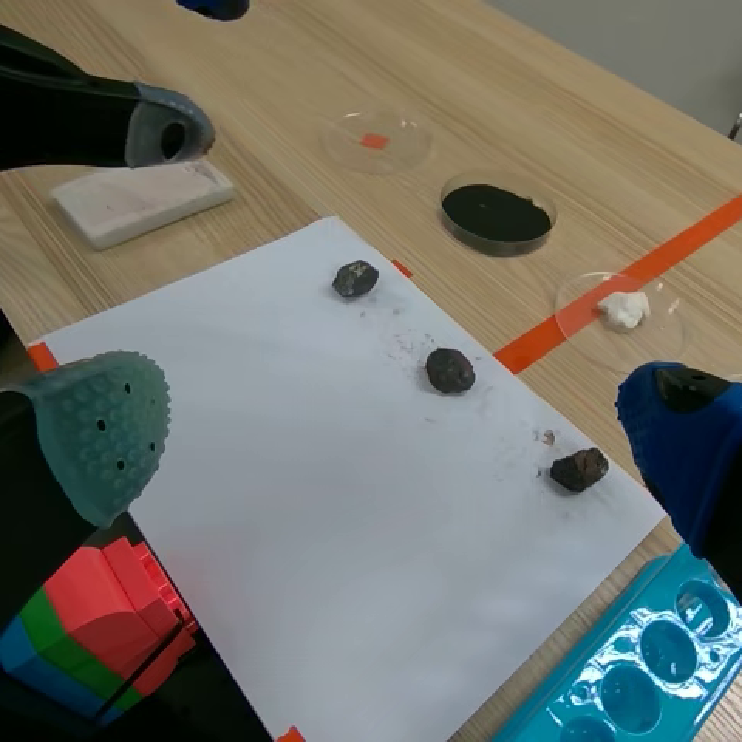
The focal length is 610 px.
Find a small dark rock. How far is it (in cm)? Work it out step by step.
Pixel: (582, 470)
Edges: (557, 480), (606, 460)
Size in the image = √((606 - 557)² + (480 - 460)²) = 53 px
Physical size ≈ 2.7 cm
Distance = focal length · physical size / size in the image = 610 · 2.7 / 53 = 31.1 cm
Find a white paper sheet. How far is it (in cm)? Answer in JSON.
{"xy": [374, 549], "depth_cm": 29.0}
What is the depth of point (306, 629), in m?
0.263
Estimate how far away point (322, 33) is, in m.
0.619
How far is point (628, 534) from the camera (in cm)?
31.2
